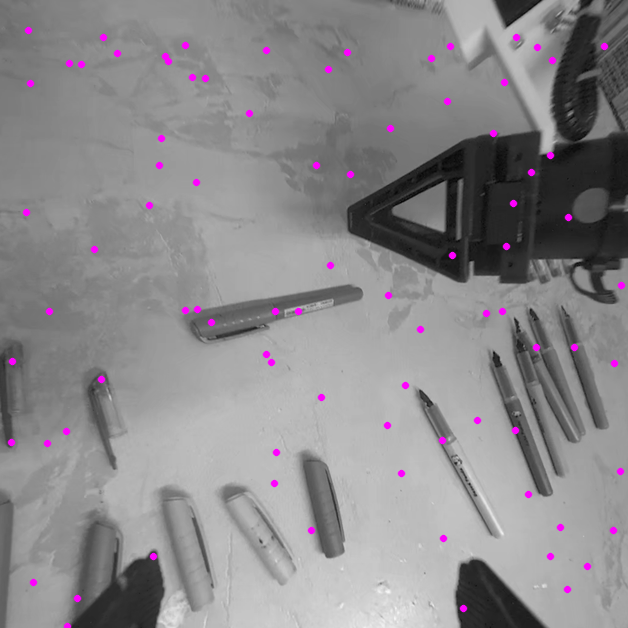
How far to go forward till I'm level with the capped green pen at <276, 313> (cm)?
20.6 centimeters from the fingertips.
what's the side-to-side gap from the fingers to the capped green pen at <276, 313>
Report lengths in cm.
2.0 centimeters to the left or so.
